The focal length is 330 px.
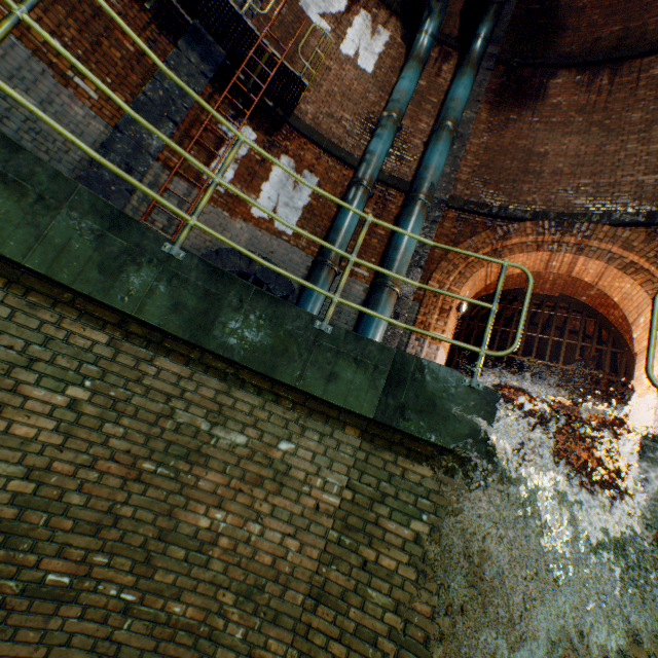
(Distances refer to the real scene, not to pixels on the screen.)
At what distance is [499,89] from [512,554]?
10.6 metres

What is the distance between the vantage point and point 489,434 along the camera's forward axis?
2.77 metres

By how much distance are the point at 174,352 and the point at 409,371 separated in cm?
215

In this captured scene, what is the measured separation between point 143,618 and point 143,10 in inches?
327

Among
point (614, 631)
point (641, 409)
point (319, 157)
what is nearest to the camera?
point (614, 631)

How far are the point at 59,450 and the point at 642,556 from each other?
14.5 feet

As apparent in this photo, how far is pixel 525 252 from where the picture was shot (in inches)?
273

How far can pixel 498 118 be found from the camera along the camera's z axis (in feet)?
27.4

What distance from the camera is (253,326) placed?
9.61 feet

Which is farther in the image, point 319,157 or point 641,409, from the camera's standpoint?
point 319,157

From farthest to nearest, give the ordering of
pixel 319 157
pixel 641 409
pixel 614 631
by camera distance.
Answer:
pixel 319 157
pixel 641 409
pixel 614 631

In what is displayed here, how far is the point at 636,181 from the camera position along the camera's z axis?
662cm

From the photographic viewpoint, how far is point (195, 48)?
234 inches

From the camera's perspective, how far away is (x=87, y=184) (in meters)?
5.00

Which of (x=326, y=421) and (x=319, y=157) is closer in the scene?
(x=326, y=421)

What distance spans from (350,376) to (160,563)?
2.20m

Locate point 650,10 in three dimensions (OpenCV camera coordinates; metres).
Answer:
(7.93, -7.86, 8.12)

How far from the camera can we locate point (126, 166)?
532cm

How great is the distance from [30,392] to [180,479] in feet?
4.34

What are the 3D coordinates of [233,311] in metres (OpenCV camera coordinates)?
(-0.84, -0.16, 2.89)

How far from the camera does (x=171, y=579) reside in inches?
107

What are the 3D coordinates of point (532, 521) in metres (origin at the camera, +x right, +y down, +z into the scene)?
(1.68, 1.60, 2.73)

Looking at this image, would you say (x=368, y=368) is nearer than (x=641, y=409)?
Yes
